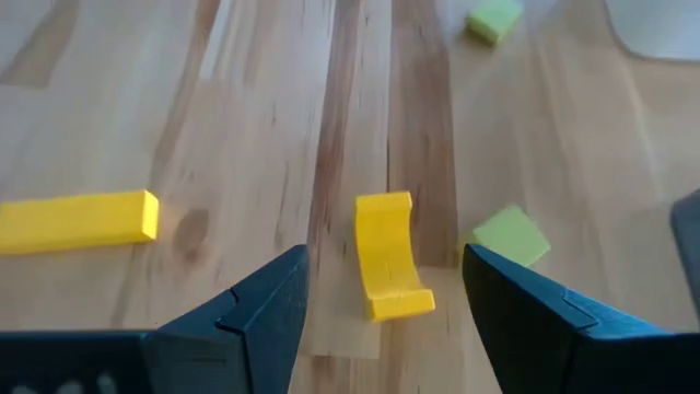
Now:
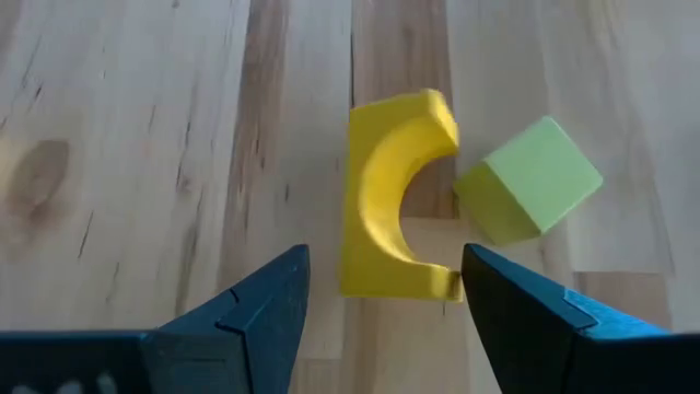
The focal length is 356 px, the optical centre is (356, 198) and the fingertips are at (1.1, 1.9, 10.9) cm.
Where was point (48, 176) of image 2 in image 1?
[196, 232]
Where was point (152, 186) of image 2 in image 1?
[259, 240]
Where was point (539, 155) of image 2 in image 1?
[507, 229]
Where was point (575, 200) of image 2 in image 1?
[533, 259]
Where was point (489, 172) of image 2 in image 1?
[475, 238]
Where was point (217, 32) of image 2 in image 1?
[298, 139]
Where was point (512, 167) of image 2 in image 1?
[490, 236]
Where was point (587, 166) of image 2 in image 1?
[540, 238]
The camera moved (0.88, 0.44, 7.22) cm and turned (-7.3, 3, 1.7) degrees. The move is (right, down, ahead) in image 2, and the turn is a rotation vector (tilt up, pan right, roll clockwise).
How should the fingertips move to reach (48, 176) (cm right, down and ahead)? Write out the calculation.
Same point in image 1: (196, 232)
Lens distortion: small
Corrected for the turn = (196, 232) rotated by (7.3, -3, -1.7) degrees = (174, 192)
Disparity in x = 174 - 48 = 126 px
Pixels from centre = 174 - 356 = -182 px
Depth = (focal length * move right - pixels from centre * move ahead) / disparity = (356 * 0.88 - (-182) * 7.22) / 126 = (313.28 - (-1314.04)) / 126 = 1627.32 / 126 = 12.9 cm
Right of the camera = (x - centre x) * depth / focal length = (48 - 356) * 12.9 / 356 = -11.2 cm
Down from the camera = (y - centre y) * depth / focal length = (176 - 198) * 12.9 / 356 = -0.8 cm
Offset = (right, down, depth) - fingertips = (-11.2, -0.8, 12.9) - (1.1, 1.9, 10.9) = (-12.3, -2.7, 2.0) cm
Would the fingertips close on that exact spot? no
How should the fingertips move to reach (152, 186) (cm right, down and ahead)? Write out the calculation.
Same point in image 1: (259, 240)
Lens distortion: small
Corrected for the turn = (259, 240) rotated by (7.3, -3, -1.7) degrees = (240, 198)
Disparity in x = 240 - 152 = 88 px
Pixels from centre = 240 - 356 = -116 px
Depth = (focal length * move right - pixels from centre * move ahead) / disparity = (356 * 0.88 - (-116) * 7.22) / 88 = (313.28 - (-837.52)) / 88 = 1150.8 / 88 = 13.1 cm
Right of the camera = (x - centre x) * depth / focal length = (152 - 356) * 13.1 / 356 = -7.5 cm
Down from the camera = (y - centre y) * depth / focal length = (186 - 198) * 13.1 / 356 = -0.4 cm
Offset = (right, down, depth) - fingertips = (-7.5, -0.4, 13.1) - (1.1, 1.9, 10.9) = (-8.6, -2.3, 2.2) cm
Would the fingertips close on that exact spot? no
